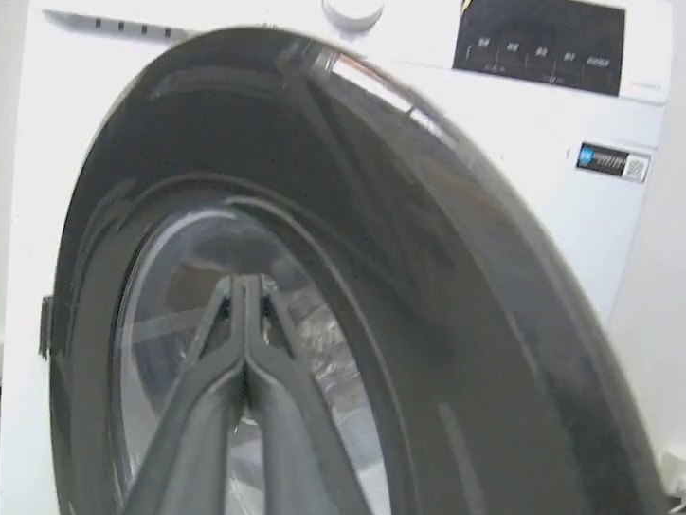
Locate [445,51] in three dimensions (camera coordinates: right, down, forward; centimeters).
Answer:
(9.3, -19.1, 46.1)

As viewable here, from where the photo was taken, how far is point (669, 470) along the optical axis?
1.125 m

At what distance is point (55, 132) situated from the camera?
1.327 ft

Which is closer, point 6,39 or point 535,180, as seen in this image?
point 535,180

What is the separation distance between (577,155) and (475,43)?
13.9 centimetres

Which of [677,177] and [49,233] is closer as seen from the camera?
[49,233]

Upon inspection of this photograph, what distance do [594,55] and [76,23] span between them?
482 mm

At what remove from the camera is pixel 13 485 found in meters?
0.434

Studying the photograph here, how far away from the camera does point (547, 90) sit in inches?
18.27

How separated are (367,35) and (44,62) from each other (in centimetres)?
30.5

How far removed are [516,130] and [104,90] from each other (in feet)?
1.254

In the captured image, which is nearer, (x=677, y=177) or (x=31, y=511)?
(x=31, y=511)

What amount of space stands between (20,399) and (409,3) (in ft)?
1.805

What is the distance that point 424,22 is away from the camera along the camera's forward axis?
46.0cm

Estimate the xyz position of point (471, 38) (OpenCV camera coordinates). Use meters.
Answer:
(0.116, -0.203, 0.464)

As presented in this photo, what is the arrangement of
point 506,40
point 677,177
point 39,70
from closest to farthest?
point 39,70
point 506,40
point 677,177

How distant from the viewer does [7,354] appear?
1.351 ft

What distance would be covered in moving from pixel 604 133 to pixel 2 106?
1.061 metres

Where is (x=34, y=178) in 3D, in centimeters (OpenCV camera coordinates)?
(-29.6, -7.9, 40.5)

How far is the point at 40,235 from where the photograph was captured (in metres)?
0.406

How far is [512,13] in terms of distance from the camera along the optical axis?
0.469 m

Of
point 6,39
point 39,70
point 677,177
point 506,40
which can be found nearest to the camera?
point 39,70

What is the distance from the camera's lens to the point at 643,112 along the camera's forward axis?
0.471m
